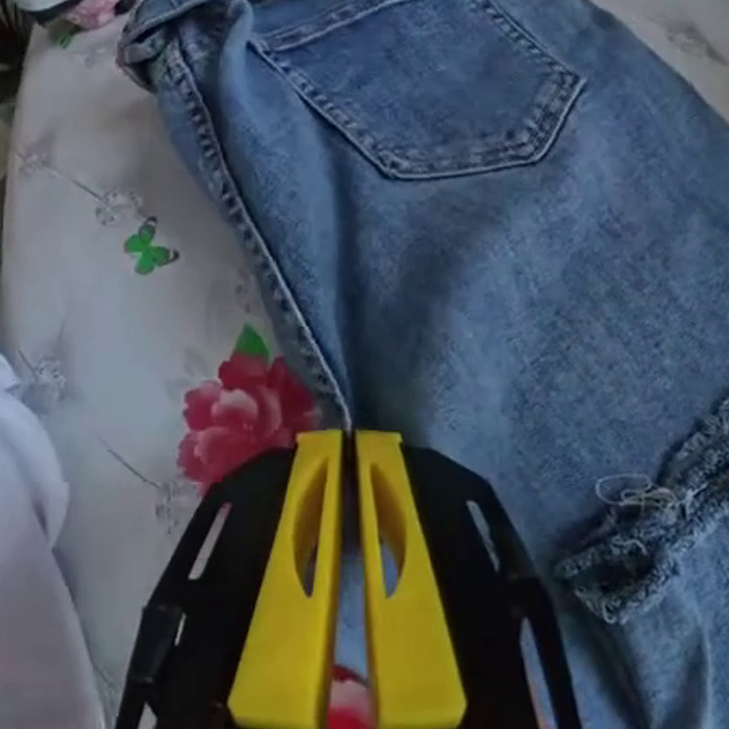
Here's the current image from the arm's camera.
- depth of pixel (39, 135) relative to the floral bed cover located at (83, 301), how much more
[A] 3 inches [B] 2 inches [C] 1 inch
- A
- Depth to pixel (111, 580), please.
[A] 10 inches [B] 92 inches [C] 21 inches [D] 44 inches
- A
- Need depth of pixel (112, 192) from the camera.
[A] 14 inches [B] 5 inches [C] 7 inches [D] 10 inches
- A
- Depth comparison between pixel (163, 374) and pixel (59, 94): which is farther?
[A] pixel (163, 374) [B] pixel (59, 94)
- B
